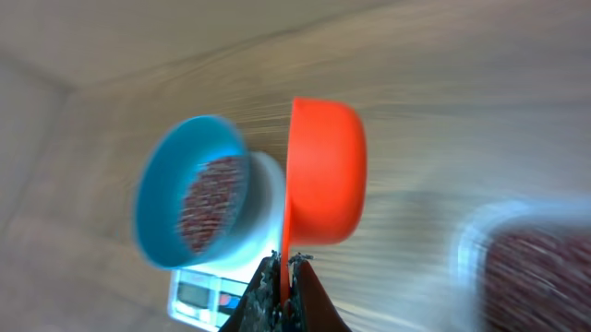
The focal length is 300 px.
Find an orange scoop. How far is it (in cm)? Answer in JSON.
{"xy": [327, 151], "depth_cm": 10.5}
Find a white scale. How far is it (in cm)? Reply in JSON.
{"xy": [208, 285], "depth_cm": 36.1}
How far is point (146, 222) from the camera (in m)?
0.349
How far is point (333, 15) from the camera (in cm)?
42.9
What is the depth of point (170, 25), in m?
0.519
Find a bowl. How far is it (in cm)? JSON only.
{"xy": [204, 139], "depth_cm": 37.1}
